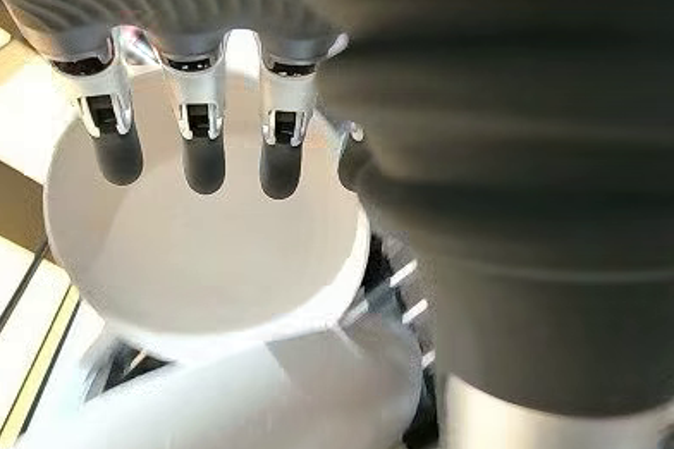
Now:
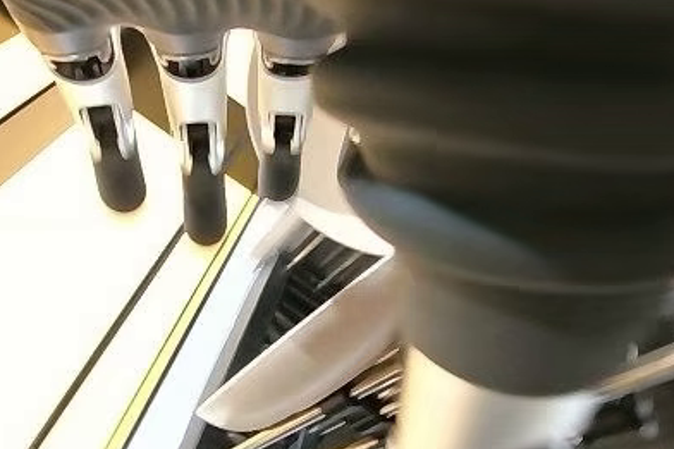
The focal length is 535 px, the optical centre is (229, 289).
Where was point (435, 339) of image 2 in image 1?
on the gripper
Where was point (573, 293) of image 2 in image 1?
on the gripper
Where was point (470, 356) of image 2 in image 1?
on the gripper
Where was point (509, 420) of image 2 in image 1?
on the gripper
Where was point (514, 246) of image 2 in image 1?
on the gripper
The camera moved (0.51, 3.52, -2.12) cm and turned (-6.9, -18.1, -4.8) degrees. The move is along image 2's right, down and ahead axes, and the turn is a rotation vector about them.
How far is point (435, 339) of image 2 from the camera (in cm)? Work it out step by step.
Same point in image 1: it moves with the camera, so can't triangulate
Depth by eye: about 8.3 cm
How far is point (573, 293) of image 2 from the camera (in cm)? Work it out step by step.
Same point in image 1: it moves with the camera, so can't triangulate
Depth by eye: about 6.4 cm
